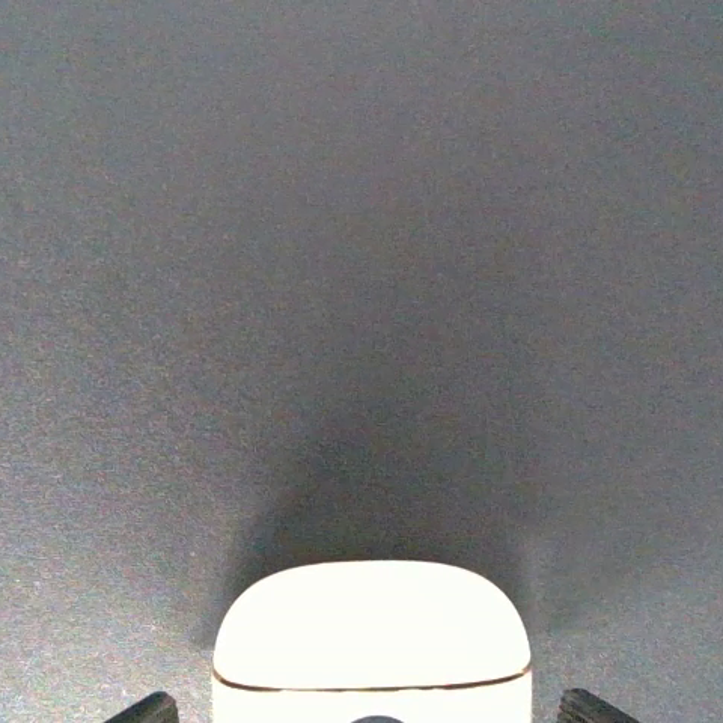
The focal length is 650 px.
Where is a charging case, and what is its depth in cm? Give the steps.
Position in the image: (374, 640)
Edges: (216, 641), (527, 641)
Span in the image = 527 - 216 = 311 px
Actual span ~ 5.2 cm
Distance from the camera = focal length * actual span / span in the image = 650 * 5.2 / 311 = 10.9 cm
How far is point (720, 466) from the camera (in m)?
0.128
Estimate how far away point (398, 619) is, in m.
0.104
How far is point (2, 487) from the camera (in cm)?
12.4
